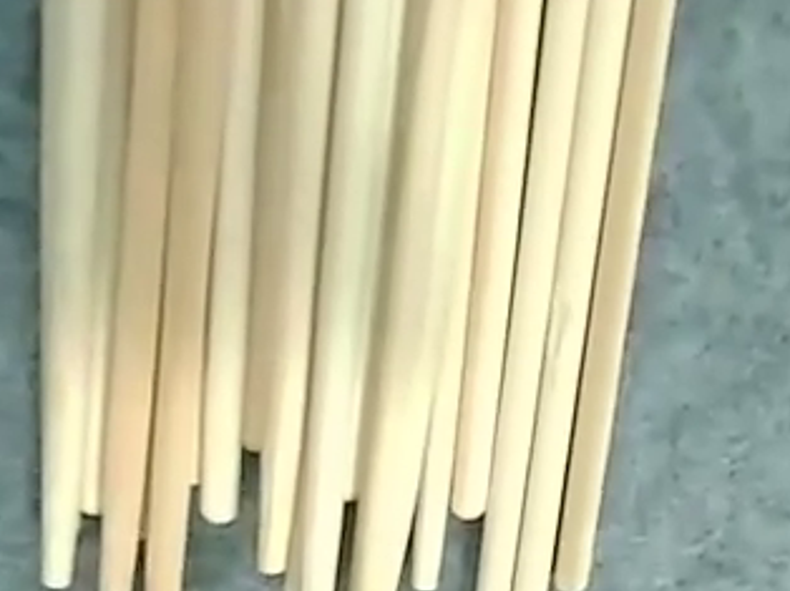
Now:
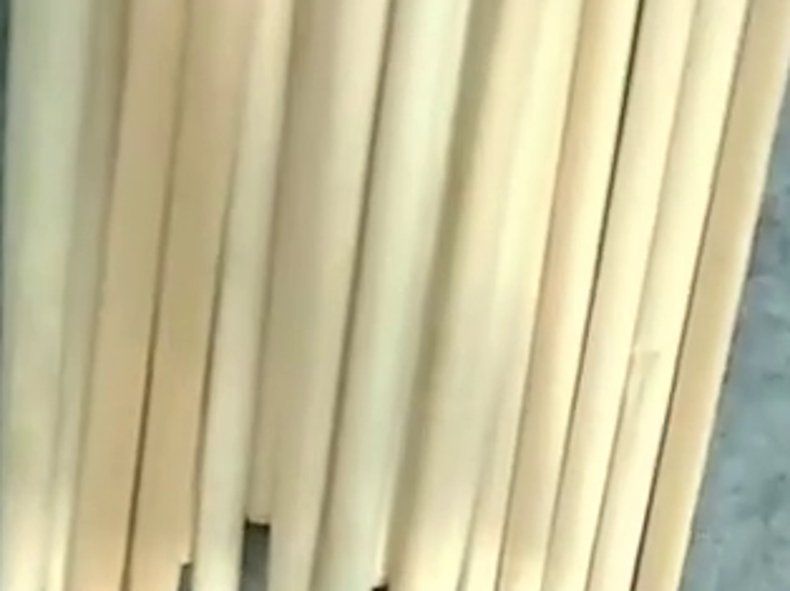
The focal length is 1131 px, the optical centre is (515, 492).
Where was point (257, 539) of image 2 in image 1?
[251, 464]
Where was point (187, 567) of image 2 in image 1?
[196, 487]
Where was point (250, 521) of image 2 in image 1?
[245, 449]
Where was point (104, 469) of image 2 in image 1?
[126, 406]
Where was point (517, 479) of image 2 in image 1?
[461, 410]
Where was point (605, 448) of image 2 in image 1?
[532, 384]
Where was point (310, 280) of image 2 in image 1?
[284, 249]
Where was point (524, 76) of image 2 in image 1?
[447, 82]
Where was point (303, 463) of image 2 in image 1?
[284, 398]
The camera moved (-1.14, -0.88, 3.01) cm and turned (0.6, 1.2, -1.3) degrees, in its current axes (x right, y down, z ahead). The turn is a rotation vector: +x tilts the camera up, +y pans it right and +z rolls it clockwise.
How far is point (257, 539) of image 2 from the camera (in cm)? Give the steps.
Same point in image 1: (251, 464)
Lens distortion: small
With the camera's turn undone = (251, 464) rotated by (-0.6, -1.2, 1.3) degrees = (227, 469)
Disparity in y = 469 − 539 = -70 px
Pixels from centre = 469 − 492 = -23 px
Depth = (focal length × move down − pixels from centre × move ahead) / disparity = (1131 × (-0.88) − (-23) × 3.01) / (-70) = (-995.28 − (-69.23)) / (-70) = -926.05 / (-70) = 13.2 cm
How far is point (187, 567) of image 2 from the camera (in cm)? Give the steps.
Same point in image 1: (196, 487)
Lens distortion: small
With the camera's turn undone = (196, 487) rotated by (-0.6, -1.2, 1.3) degrees = (170, 491)
Disparity in y = 491 − 567 = -76 px
Pixels from centre = 491 − 492 = -1 px
Depth = (focal length × move down − pixels from centre × move ahead) / disparity = (1131 × (-0.88) − (-1) × 3.01) / (-76) = (-995.28 − (-3.01)) / (-76) = -992.27 / (-76) = 13.1 cm
